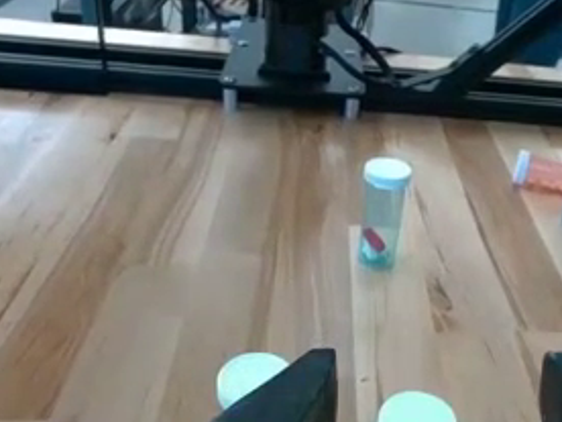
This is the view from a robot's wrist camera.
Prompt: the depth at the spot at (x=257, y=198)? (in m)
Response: 0.463m

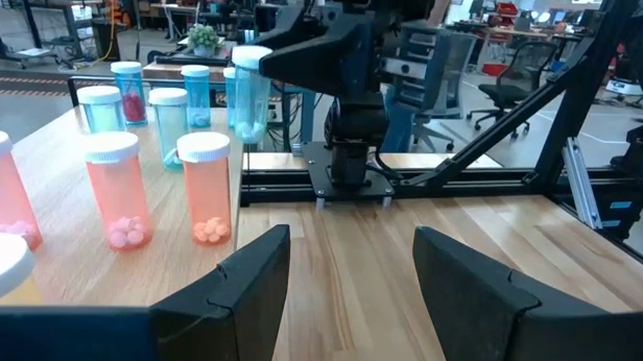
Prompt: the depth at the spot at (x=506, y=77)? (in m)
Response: 3.487m

